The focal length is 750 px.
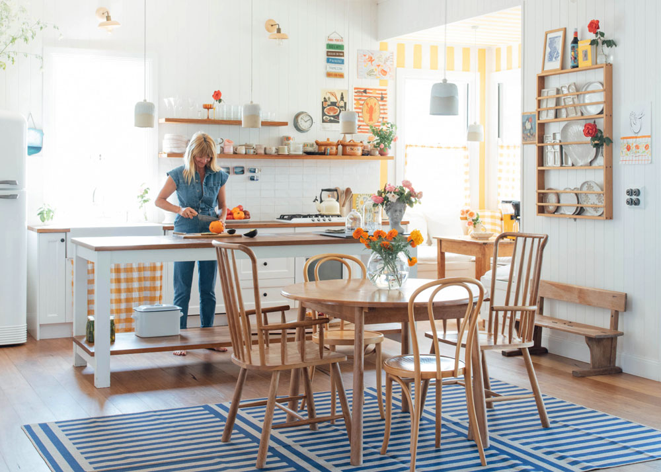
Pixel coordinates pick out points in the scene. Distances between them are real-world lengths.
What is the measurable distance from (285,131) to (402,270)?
405cm

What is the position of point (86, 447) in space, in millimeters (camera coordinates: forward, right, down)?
(3365, -1091, 948)

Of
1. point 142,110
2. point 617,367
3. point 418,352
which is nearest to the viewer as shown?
point 418,352

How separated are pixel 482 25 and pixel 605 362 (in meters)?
3.75

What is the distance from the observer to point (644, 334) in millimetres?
4746

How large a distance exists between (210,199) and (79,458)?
2480 mm

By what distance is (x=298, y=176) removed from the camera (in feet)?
24.6

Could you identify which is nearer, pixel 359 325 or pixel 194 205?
pixel 359 325

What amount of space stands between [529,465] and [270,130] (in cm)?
484

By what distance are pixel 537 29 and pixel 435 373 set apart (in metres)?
3.29

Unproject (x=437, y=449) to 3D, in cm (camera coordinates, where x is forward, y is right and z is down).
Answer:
(338, 48, 96)

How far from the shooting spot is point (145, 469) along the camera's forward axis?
313cm

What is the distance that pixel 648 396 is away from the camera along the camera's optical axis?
14.1 ft

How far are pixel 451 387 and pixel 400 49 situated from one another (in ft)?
15.0

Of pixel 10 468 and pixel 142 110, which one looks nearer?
pixel 10 468

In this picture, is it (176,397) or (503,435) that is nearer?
(503,435)

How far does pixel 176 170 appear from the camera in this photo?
5.32m

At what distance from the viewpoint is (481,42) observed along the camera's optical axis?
810 centimetres

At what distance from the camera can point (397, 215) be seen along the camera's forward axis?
5.01 metres

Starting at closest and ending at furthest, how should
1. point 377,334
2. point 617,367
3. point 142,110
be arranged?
point 377,334, point 617,367, point 142,110

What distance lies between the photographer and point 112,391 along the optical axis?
435 centimetres

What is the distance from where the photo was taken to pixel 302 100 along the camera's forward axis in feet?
24.5

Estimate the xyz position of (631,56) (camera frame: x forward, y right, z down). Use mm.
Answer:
(4746, 1901, -1133)
